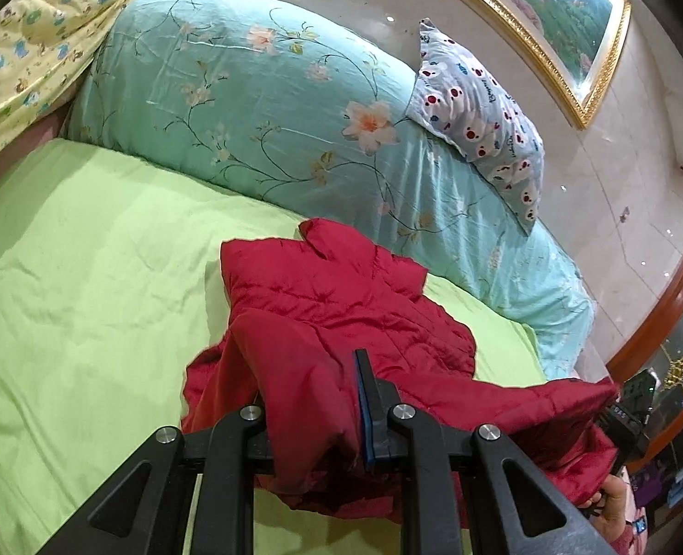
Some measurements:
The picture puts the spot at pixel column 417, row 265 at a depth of 578 mm.
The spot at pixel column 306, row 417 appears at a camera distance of 74 mm.
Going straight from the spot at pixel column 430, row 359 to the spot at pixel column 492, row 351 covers 369 mm.
